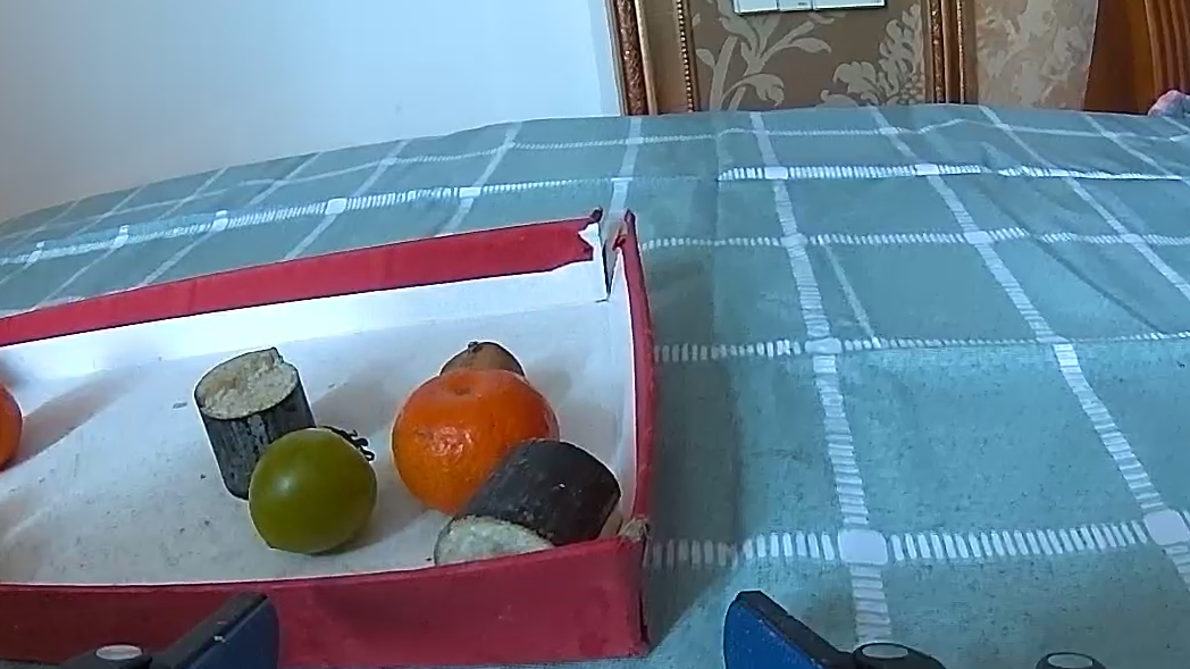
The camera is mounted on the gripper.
- the depth at the green checked cloth? A rough figure will do.
- About 10 in.
- Is the green tomato at (312,494) more than 3.1 in in width?
- Nope
- Tell me the distance from the camera to the green tomato at (312,494). A rough figure will do.
- It's 8 in away.
- The green checked cloth at (999,391) from the green tomato at (312,494), distance? A rough figure will do.
- They're about 8 in apart.
